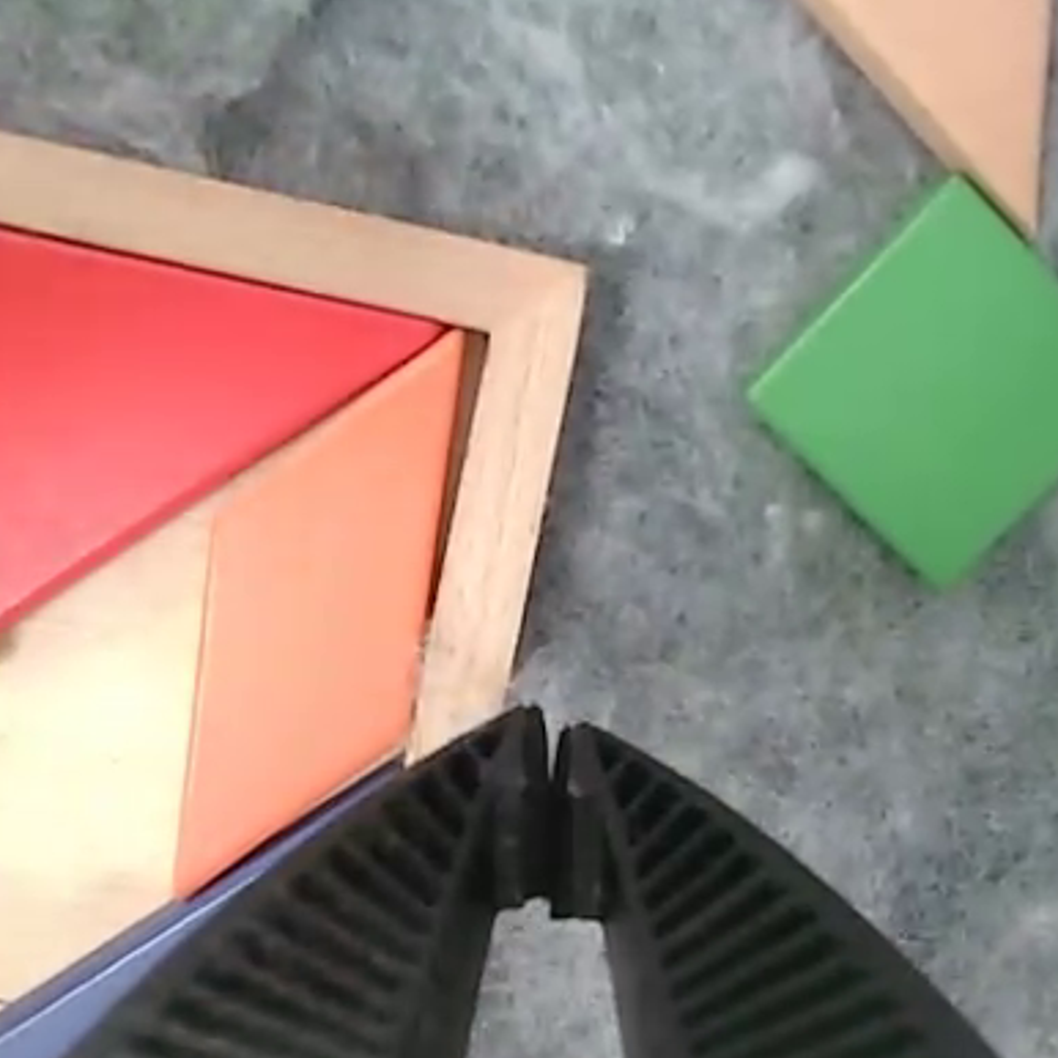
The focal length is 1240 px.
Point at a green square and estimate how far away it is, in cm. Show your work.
Pixel: (955, 379)
Edge pixels: (840, 494), (1057, 277)
Apparent span = √((1057 − 840)² + (494 − 277)²) = 307 px
True span ≈ 3.6 cm
Depth = focal length × true span / apparent span = 1240 × 3.6 / 307 = 14.5 cm
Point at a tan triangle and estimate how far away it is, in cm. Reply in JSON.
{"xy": [936, 1], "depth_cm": 14.2}
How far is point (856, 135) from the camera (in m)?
0.151
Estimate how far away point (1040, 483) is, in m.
0.152
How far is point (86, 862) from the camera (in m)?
0.157
